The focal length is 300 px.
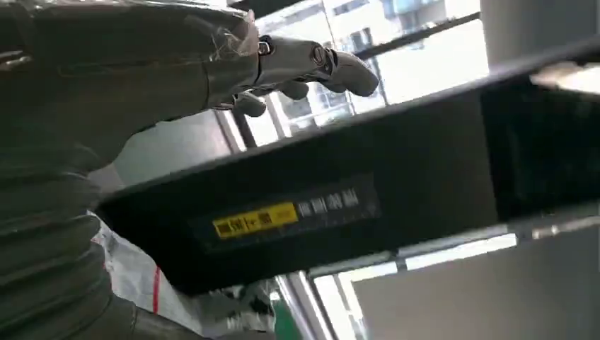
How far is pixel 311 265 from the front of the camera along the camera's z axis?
0.334 metres

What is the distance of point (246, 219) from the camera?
32.3 centimetres

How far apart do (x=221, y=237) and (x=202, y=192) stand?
0.057 metres

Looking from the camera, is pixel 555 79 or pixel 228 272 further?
pixel 228 272

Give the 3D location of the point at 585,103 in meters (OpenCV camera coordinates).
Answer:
(0.226, -0.055, 0.241)

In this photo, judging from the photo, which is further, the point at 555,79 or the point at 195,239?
the point at 195,239

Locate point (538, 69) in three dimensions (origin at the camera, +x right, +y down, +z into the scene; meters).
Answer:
(0.186, -0.081, 0.237)

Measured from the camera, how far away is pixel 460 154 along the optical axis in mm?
268

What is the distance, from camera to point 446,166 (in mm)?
274

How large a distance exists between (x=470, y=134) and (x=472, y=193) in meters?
0.056

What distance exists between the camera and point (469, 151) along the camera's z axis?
0.266 meters

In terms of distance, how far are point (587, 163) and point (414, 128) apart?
0.150m

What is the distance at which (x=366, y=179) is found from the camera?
28.8 centimetres

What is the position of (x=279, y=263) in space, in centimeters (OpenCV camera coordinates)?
(-2.8, 10.3, 33.9)

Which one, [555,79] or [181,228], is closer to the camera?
[555,79]

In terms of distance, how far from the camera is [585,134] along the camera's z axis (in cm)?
24.9

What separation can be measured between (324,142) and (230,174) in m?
0.101

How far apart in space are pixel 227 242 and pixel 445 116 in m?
0.255

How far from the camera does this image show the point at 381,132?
271mm

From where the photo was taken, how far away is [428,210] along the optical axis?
0.291 m

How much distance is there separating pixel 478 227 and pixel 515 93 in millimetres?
126
